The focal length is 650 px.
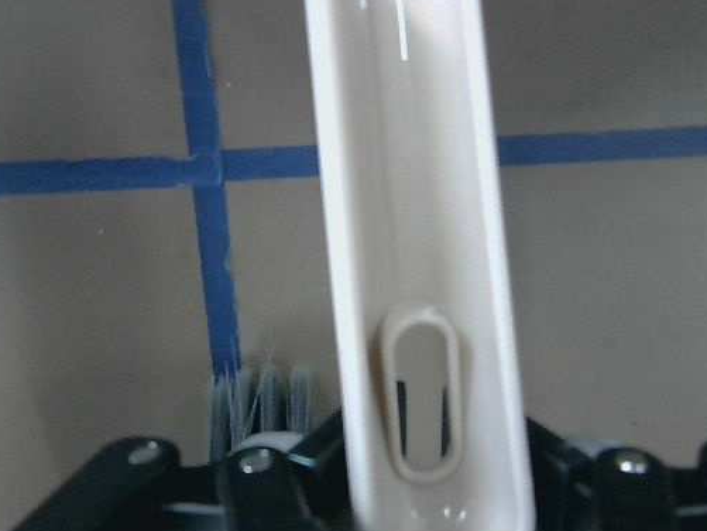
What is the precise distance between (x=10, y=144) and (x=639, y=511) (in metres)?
0.183

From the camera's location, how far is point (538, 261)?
215 mm

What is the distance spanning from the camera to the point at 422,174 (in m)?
0.158

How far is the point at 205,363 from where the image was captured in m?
0.212

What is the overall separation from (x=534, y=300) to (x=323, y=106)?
0.108 metres

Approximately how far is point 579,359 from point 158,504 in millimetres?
158

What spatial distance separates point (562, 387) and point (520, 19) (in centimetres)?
12.4

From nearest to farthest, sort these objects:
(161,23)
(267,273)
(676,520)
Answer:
(676,520) < (161,23) < (267,273)

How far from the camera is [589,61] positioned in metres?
0.199

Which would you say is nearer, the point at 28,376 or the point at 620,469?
the point at 620,469

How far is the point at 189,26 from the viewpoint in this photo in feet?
0.609

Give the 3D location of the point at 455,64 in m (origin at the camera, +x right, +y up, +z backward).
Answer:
(0.024, 0.048, -0.156)

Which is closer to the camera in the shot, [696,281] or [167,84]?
[167,84]

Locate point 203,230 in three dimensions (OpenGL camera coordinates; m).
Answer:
(-0.046, 0.011, -0.201)

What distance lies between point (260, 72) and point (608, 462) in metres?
0.139

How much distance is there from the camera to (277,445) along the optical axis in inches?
5.33

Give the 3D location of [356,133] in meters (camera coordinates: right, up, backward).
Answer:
(0.001, 0.031, -0.151)

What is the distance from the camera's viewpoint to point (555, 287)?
21.7 cm

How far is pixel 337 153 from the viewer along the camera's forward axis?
14.6 centimetres

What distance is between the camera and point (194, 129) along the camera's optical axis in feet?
0.633

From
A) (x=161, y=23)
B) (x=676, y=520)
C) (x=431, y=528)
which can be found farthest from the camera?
(x=161, y=23)

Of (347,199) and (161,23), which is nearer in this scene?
(347,199)

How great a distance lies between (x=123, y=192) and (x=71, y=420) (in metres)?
0.076
